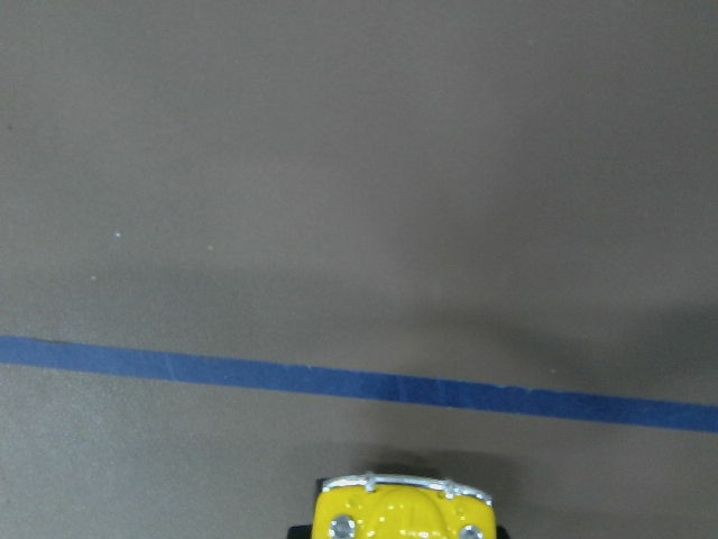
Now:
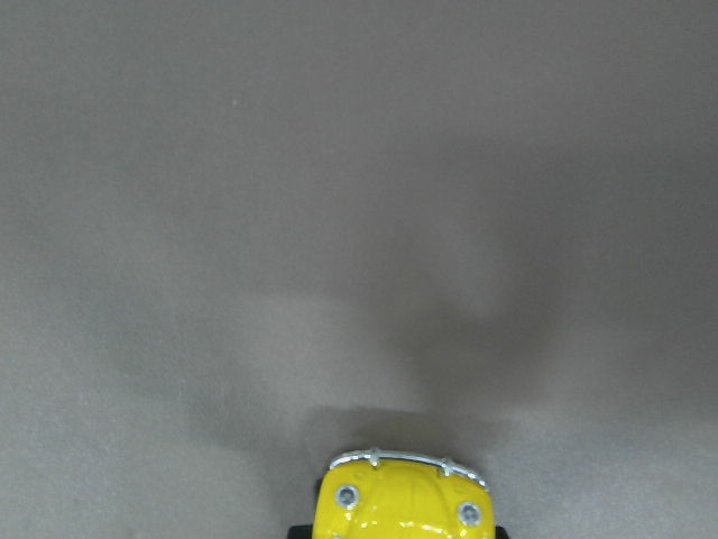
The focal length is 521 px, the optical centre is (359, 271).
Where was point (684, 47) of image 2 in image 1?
out of view
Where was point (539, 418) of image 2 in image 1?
out of view
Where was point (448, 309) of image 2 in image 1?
out of view
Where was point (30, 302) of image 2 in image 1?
out of view
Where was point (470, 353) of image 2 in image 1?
out of view
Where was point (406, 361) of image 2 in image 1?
out of view
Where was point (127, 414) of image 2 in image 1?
out of view
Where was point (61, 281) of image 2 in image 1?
out of view
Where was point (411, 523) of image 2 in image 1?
out of view
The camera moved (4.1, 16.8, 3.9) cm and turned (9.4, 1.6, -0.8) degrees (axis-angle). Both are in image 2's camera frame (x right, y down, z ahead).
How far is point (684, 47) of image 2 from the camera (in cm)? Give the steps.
Same point in image 1: out of view, so can't triangulate
Depth ≈ 12.2 cm
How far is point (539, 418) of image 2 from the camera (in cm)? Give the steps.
Same point in image 1: out of view, so can't triangulate
Depth ≈ 14.7 cm
